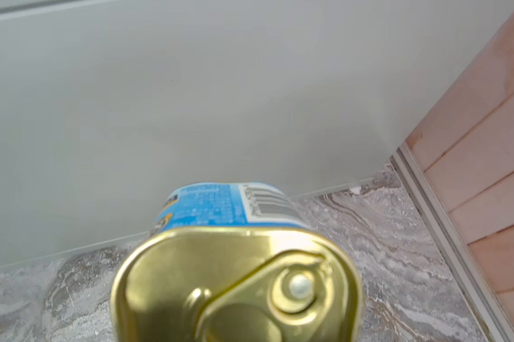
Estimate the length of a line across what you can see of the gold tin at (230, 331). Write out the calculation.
Physical size ≈ 5.1 cm
Edges: (117, 331), (357, 331)
Apparent size = 357 − 117 = 240 px
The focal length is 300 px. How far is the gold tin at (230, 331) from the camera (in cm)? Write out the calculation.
Depth = focal length × physical size / apparent size = 300 × 5.1 / 240 = 6.4 cm
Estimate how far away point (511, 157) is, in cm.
36.7
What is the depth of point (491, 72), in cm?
36.8
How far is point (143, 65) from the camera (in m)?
0.174
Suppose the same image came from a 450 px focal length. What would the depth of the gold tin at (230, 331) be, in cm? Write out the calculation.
Depth = focal length × physical size / apparent size = 450 × 5.1 / 240 = 9.6 cm
